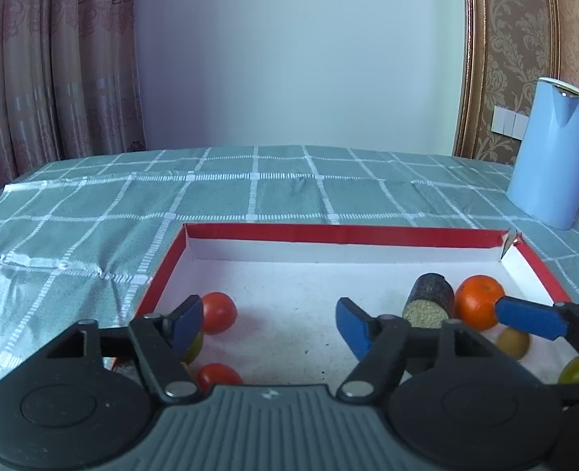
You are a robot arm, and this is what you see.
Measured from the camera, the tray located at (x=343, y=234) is 0.247 meters away.
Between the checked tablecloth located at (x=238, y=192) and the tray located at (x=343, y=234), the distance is 0.178 meters.
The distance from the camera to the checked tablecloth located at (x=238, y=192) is 0.376 meters.
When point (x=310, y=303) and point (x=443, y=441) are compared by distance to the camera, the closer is point (x=443, y=441).
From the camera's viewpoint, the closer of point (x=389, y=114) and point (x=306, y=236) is point (x=306, y=236).
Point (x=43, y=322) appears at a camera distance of 0.168 meters.
